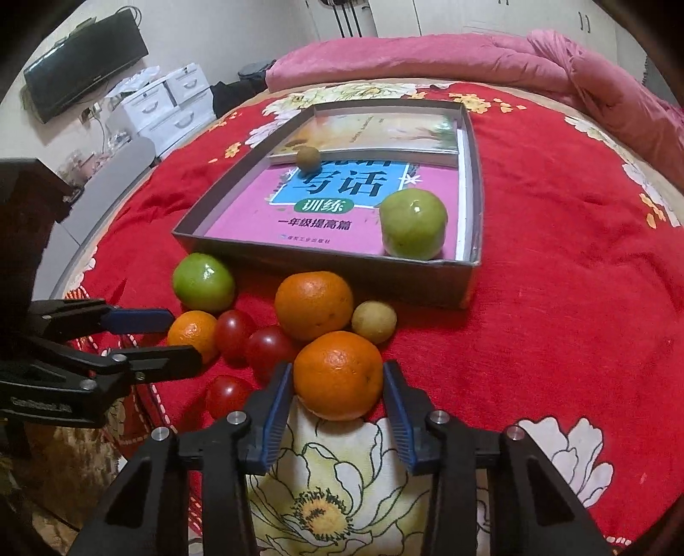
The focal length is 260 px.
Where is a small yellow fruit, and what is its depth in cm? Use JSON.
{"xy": [374, 319], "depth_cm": 12.8}
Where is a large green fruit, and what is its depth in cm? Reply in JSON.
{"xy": [203, 282], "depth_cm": 15.8}
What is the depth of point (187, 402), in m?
0.140
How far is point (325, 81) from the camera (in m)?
0.558
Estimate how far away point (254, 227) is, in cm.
20.5
